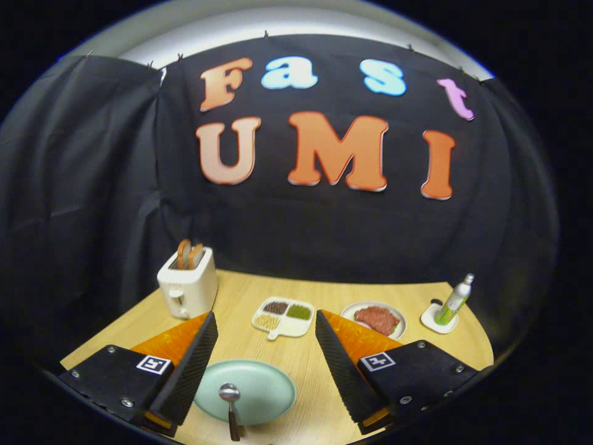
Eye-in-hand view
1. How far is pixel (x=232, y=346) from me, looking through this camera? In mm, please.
Close to 398 mm.
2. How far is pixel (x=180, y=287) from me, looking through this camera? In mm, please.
Close to 431 mm.
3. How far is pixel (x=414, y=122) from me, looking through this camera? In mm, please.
Close to 578 mm.
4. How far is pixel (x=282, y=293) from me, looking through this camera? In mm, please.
Close to 688 mm.
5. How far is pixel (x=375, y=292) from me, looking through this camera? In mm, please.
Close to 692 mm.
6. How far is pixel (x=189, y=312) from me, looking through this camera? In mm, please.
Close to 453 mm.
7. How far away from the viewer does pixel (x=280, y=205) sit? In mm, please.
I'd estimate 790 mm.
